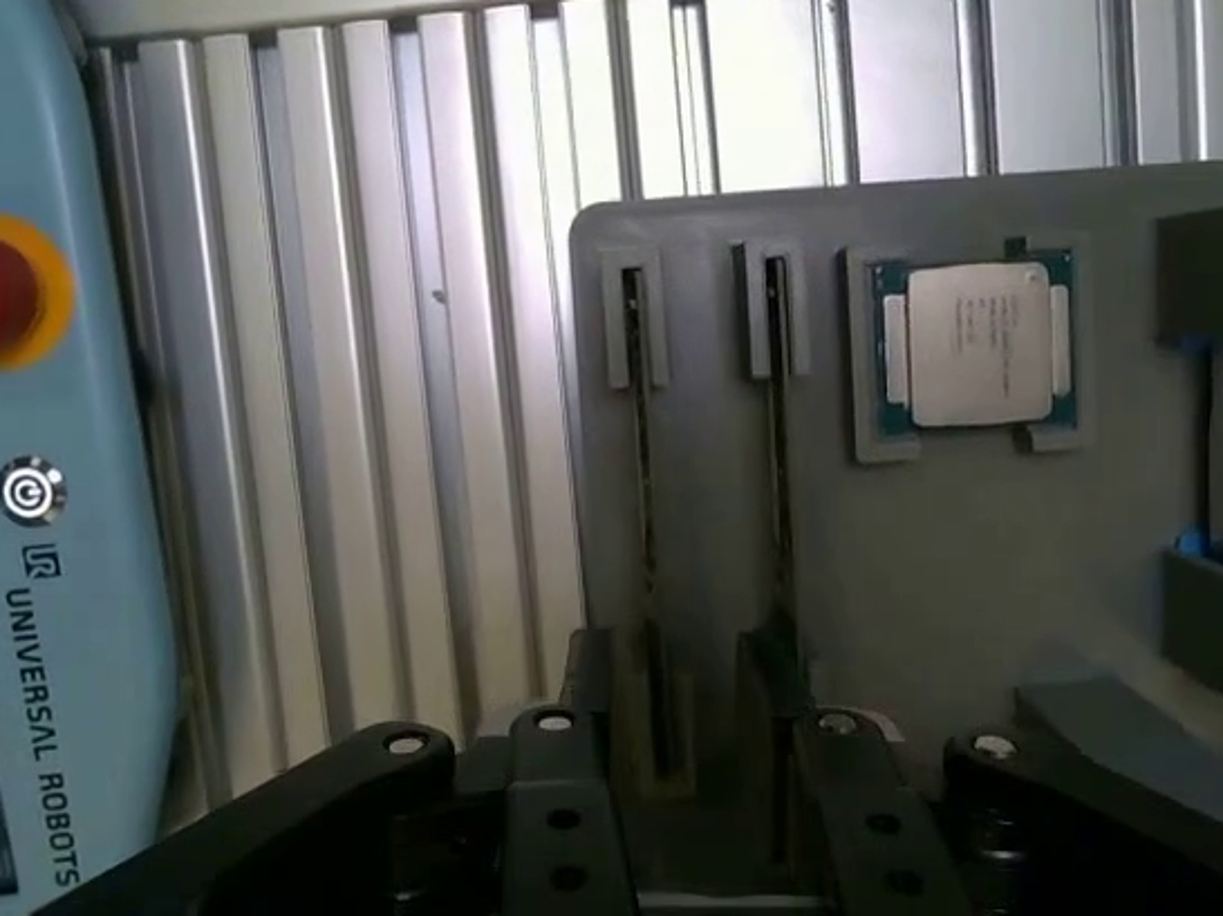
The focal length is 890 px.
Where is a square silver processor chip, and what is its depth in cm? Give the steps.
Pixel: (979, 316)
Opposite edges: (977, 265), (982, 424)
Span in the image = sqrt((982 - 977)^2 + (424 - 265)^2) = 159 px
True span: about 4.2 cm
Depth = focal length * true span / span in the image = 890 * 4.2 / 159 = 23.5 cm
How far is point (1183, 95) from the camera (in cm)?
24.8
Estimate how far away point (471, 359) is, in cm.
25.8
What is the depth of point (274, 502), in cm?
26.2
